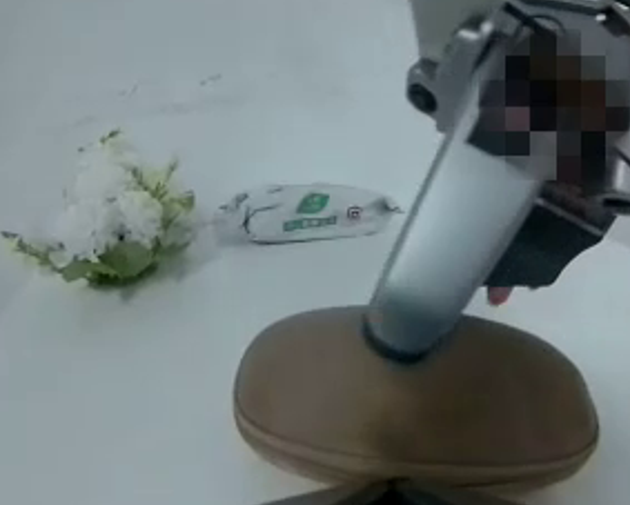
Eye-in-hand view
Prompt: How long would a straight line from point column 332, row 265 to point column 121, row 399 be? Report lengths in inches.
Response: 8.7

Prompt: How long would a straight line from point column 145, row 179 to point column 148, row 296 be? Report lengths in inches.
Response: 4.3

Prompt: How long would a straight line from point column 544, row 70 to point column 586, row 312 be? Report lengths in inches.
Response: 11.8

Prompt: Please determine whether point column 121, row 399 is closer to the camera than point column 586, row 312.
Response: yes

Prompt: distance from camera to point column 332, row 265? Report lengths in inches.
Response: 13.3

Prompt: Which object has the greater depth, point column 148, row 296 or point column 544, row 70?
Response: point column 148, row 296

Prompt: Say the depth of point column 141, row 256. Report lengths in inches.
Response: 11.3

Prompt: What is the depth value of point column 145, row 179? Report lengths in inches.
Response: 12.1

